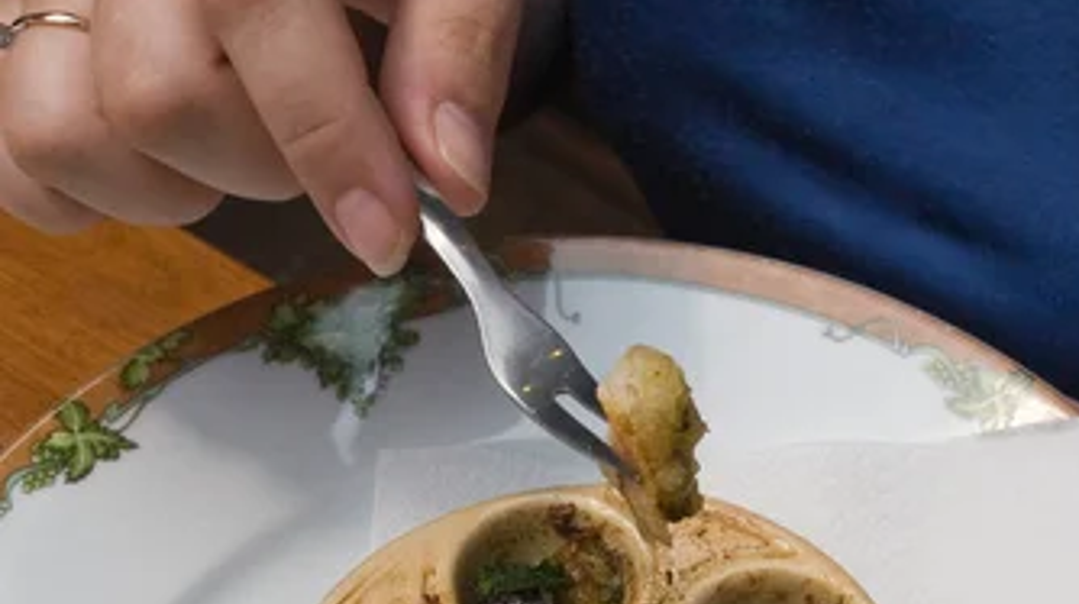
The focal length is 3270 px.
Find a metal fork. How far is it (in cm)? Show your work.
Pixel: (518, 340)
Edges: (418, 179), (628, 476)
Size in the image = sqrt((628 - 418)^2 + (476 - 179)^2) = 364 px
True size ≈ 7.3 cm
Depth = focal length * true size / size in the image = 3270 * 7.3 / 364 = 65.6 cm
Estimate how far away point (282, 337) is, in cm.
69.6
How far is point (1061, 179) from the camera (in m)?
0.706
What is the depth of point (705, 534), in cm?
63.9
